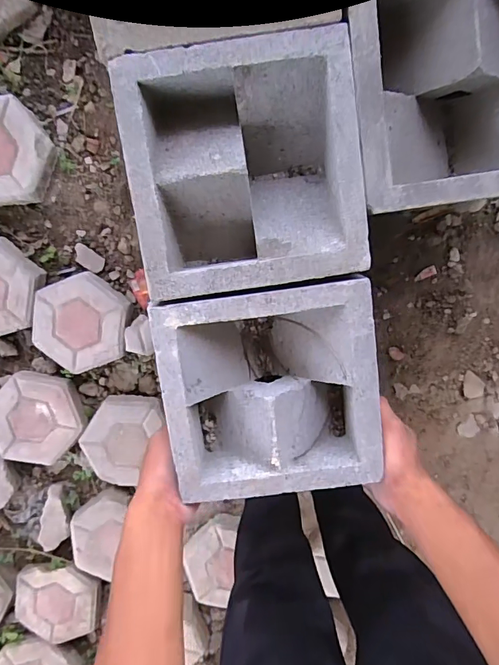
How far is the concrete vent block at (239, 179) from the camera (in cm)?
40.0
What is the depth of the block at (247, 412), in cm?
43.6
